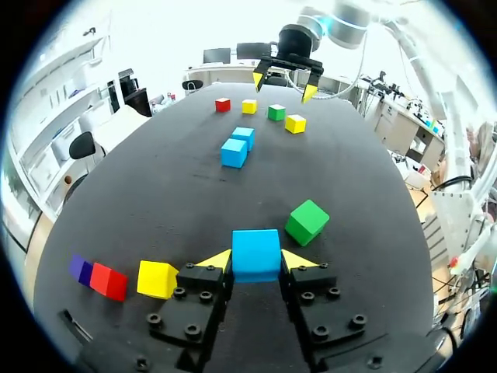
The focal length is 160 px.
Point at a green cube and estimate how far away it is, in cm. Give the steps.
Location: (307, 221)
Endpoints: (292, 236), (319, 208)
Span in pixels = √((319 - 292)² + (236 - 208)²) = 39 px
Actual span ≈ 3.9 cm
Distance from the camera = focal length × actual span / span in pixels = 160 × 3.9 / 39 = 16.0 cm
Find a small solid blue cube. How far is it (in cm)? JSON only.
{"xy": [256, 250], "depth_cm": 9.7}
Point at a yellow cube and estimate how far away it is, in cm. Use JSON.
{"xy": [156, 276], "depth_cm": 10.2}
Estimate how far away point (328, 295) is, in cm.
5.9
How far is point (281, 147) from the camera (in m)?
0.282
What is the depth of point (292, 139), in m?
0.304
